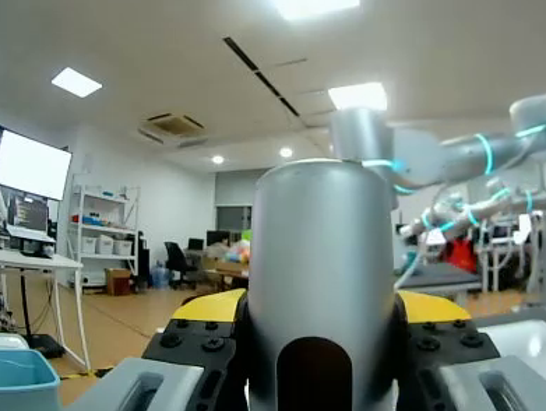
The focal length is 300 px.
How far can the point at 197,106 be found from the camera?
356.4 centimetres

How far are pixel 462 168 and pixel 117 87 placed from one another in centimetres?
363.8

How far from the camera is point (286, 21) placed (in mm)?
2022

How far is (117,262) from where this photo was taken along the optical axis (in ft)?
14.238

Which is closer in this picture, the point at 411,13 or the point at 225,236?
the point at 411,13

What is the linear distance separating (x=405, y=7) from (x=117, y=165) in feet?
15.537

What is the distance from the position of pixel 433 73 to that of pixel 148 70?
118.68 inches

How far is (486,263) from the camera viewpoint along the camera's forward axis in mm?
3444

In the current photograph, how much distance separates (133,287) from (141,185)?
1.799 meters

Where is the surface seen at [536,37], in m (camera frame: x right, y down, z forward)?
(2.309, -1.461, 1.510)

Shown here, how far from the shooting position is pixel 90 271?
3.842 m

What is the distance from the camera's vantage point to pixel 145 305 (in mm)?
3569

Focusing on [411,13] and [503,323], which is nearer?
[503,323]

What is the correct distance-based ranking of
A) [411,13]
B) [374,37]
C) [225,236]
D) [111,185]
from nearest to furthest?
[411,13], [374,37], [111,185], [225,236]

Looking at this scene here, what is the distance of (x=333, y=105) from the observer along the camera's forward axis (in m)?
3.415

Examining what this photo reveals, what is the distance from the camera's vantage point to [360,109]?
0.461 meters

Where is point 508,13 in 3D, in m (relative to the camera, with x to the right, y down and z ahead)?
(1.824, -1.502, 1.402)
